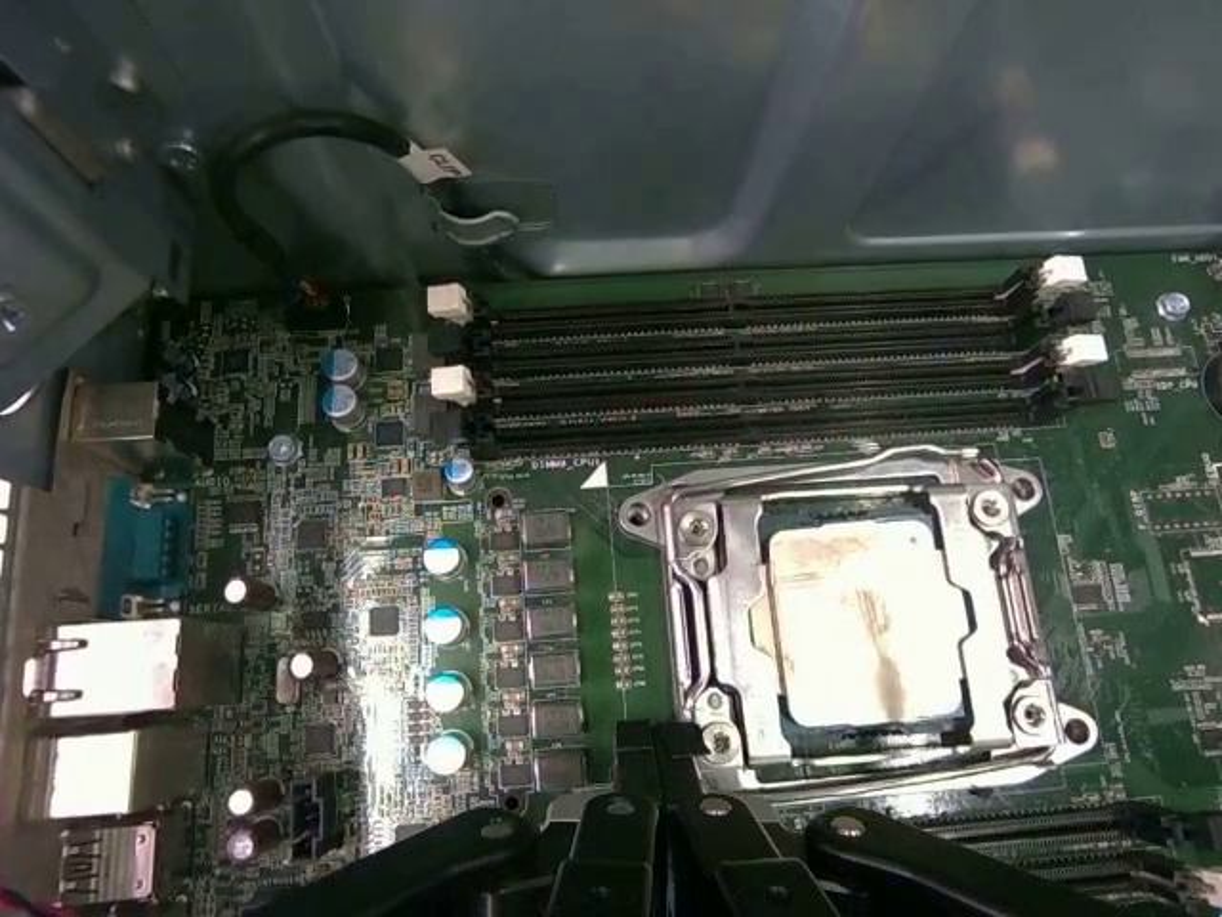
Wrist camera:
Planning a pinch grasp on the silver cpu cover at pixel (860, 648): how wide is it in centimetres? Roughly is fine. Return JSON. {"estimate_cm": 8}
